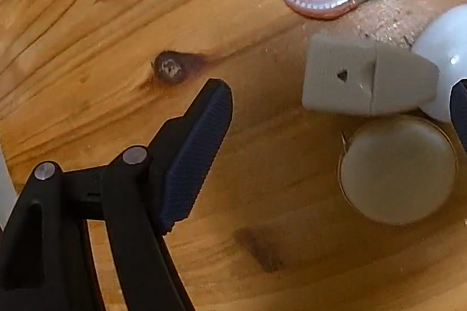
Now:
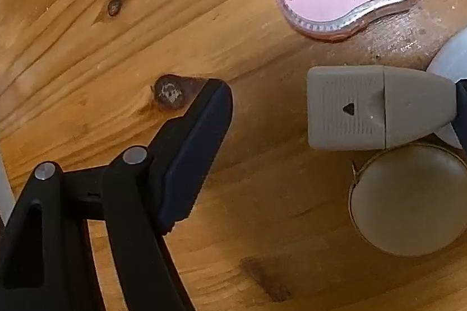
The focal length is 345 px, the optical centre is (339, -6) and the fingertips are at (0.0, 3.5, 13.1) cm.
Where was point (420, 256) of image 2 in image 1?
[406, 225]
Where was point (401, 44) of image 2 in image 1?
[388, 23]
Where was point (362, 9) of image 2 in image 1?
out of view
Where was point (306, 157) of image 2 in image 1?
[298, 130]
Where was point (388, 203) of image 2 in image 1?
[376, 173]
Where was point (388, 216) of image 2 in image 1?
[376, 186]
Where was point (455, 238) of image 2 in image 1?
[438, 208]
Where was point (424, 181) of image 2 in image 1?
[410, 153]
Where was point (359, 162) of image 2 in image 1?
[348, 132]
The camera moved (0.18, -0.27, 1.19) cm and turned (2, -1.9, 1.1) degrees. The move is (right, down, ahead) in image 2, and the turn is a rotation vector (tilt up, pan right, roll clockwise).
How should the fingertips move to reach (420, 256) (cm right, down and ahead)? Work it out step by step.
In image 1: (406, 225)
Lens distortion: too large to triangulate
Depth by eye ≈ 12.3 cm
Right of the camera ≈ 3.8 cm
Down from the camera ≈ 12.2 cm
Offset = (right, down, depth) - fingertips = (3.8, 12.2, 12.3) - (0.0, 3.5, 13.1) = (3.8, 8.7, -0.8) cm
Would the fingertips close on that exact spot? no
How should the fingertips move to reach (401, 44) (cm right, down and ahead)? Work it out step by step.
In image 1: (388, 23)
Lens distortion: small
With the camera's turn undone = (388, 23) rotated by (-2, 1.9, -1.1) degrees = (401, 34)
Parallax in y = 34 - 44 = -10 px
Pixels from centre = 34 - (-6) = 40 px
Depth = (focal length × move down - pixels from centre × move ahead) / parallax = (345 × (-0.27) - 40 × 1.19) / (-10) = (-93.15 - 47.6) / (-10) = -140.75 / (-10) = 14.1 cm
Right of the camera = (x - centre x) × depth / focal length = (401 - 339) × 14.1 / 345 = 2.5 cm
Down from the camera = (y - centre y) × depth / focal length = (44 - (-6)) × 14.1 / 345 = 2.0 cm
Offset = (right, down, depth) - fingertips = (2.5, 2.0, 14.1) - (0.0, 3.5, 13.1) = (2.5, -1.5, 1.0) cm
Would the fingertips close on that exact spot? maybe
